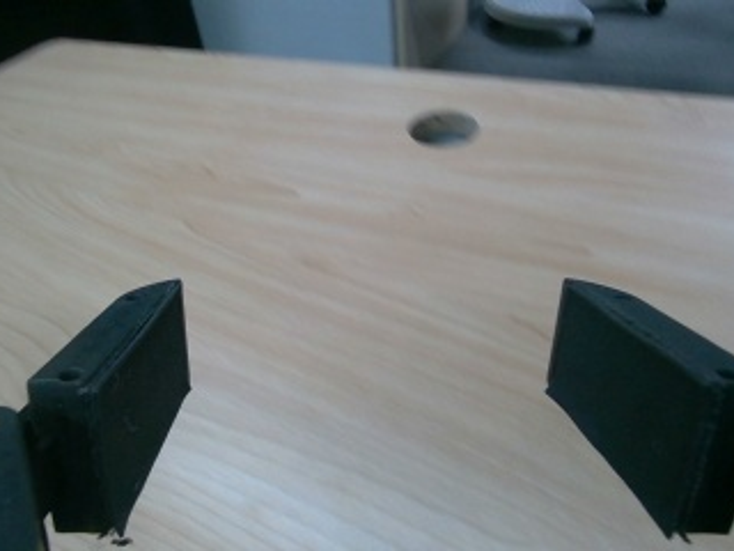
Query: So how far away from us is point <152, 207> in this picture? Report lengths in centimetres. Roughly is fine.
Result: roughly 33 cm
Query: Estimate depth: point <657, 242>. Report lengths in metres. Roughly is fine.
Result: roughly 0.27 m
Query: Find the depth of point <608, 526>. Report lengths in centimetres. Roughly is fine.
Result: roughly 18 cm
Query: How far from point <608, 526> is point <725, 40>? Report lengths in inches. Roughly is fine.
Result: roughly 76 in
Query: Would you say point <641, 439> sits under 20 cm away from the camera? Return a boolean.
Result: true
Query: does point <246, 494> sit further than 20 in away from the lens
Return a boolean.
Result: false
